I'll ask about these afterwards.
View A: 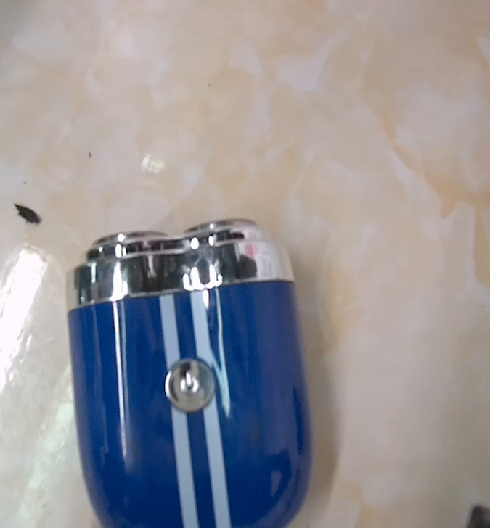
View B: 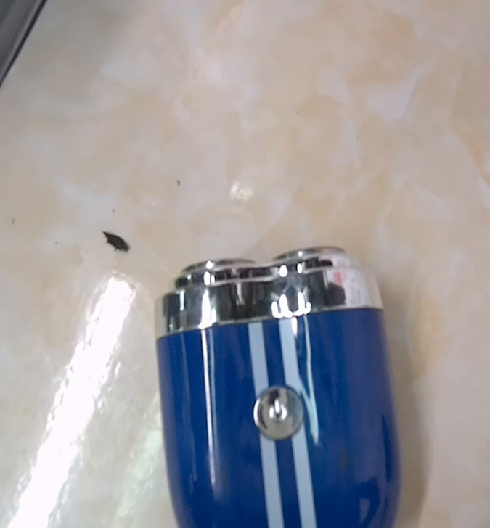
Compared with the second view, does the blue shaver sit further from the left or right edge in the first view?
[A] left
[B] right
[B] right
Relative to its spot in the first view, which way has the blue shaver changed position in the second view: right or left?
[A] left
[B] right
[B] right
